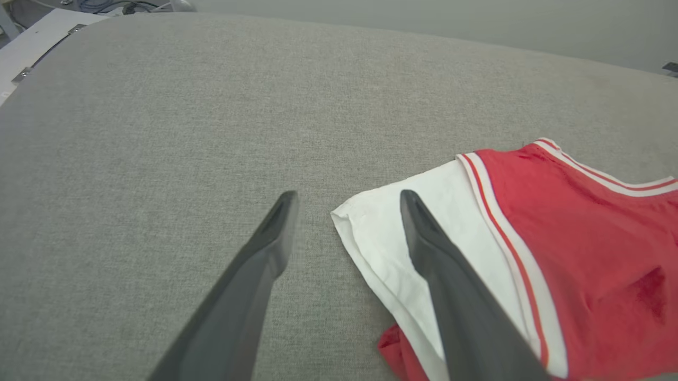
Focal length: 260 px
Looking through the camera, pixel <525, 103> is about 28 cm away.
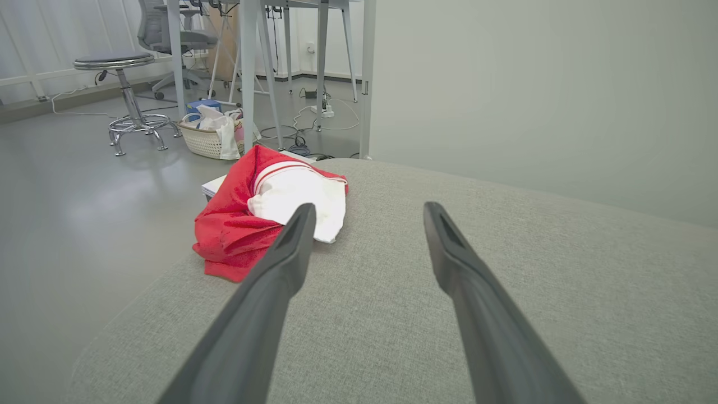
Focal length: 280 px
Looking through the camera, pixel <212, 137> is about 127 cm away.
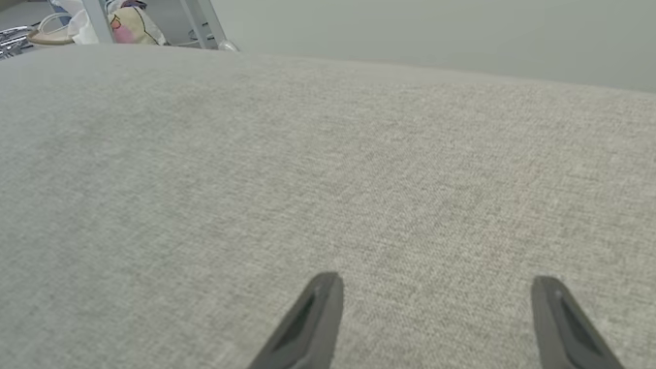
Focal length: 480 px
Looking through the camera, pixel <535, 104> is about 20 cm away.
